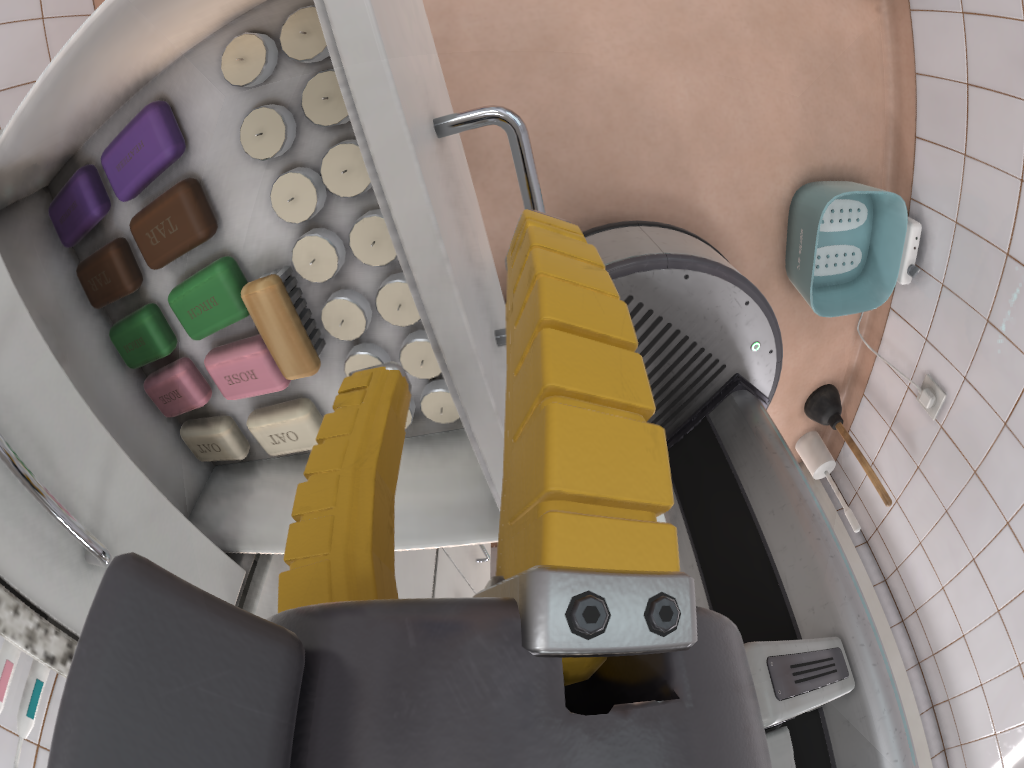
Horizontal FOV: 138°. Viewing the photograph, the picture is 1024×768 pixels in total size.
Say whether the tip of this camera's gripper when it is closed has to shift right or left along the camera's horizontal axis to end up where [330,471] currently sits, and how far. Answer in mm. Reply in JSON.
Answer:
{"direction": "left", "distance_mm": 44}

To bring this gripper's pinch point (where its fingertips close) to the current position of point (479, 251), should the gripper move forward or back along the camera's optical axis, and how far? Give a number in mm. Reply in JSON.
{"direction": "forward", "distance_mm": 97}

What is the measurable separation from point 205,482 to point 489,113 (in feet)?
1.598

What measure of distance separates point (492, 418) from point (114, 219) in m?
0.373

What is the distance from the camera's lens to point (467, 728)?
28 millimetres

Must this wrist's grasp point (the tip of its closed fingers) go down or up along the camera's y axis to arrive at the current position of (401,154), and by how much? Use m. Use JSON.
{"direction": "up", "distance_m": 0.072}

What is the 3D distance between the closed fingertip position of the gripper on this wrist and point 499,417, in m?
0.066

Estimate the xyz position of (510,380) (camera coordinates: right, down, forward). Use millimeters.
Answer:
(0, -1, 75)

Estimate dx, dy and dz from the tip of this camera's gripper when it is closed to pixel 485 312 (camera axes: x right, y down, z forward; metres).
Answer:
(-0.008, -0.031, 0.078)

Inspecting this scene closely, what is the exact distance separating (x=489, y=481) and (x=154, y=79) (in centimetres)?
38.1

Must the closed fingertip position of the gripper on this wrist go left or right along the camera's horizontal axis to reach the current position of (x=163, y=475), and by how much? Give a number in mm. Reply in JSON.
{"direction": "left", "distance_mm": 368}

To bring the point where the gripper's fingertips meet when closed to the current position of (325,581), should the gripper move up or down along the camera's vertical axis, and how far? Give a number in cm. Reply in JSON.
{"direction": "down", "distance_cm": 4.9}

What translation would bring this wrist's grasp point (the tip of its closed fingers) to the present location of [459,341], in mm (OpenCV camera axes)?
(-16, -11, 34)

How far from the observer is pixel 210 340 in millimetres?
316

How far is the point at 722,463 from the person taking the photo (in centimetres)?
67.4

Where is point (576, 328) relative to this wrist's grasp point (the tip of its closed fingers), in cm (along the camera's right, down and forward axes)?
(1.5, -0.2, -7.8)

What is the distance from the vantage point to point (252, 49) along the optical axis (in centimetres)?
16.8

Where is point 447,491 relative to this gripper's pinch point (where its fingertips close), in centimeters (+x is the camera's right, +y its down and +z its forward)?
(-4.6, 9.3, 19.0)

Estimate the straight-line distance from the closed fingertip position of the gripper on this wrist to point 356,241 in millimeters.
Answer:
175

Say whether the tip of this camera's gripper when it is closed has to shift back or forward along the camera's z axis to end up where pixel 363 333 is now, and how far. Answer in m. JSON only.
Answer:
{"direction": "forward", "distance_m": 0.162}
